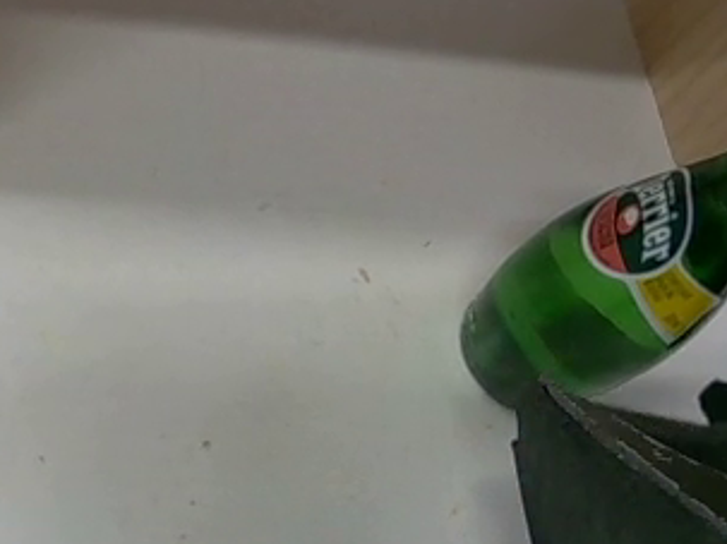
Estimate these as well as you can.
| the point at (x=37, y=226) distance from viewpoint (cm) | 36.5 |
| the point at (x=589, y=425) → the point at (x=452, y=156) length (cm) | 34.4 |
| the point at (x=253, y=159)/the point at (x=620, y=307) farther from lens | point at (x=253, y=159) |
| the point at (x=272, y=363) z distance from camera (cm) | 37.8 |
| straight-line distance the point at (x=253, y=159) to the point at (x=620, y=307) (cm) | 17.3 |
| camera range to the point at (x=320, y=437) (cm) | 37.2 |
